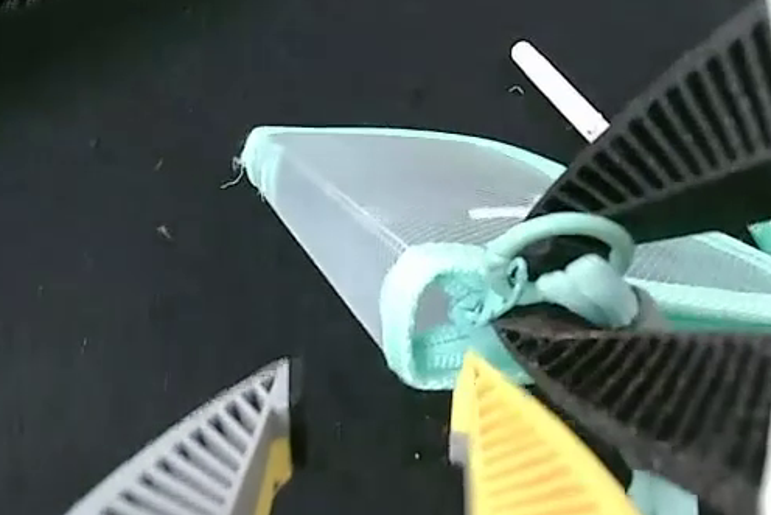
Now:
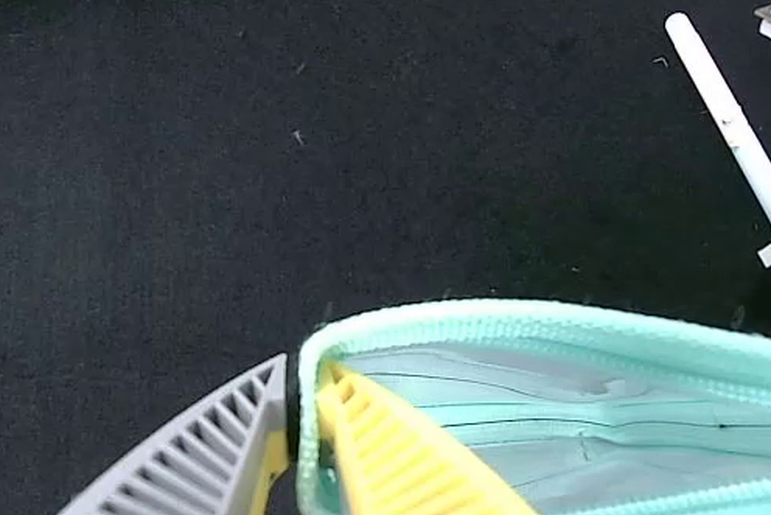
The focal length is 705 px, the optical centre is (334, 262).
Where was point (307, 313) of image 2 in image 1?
hidden
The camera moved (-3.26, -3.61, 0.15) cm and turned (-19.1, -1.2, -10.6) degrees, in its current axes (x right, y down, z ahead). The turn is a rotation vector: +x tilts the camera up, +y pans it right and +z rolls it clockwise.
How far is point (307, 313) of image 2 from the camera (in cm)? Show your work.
Same point in image 1: hidden, so can't triangulate
Estimated depth ≈ 29.1 cm
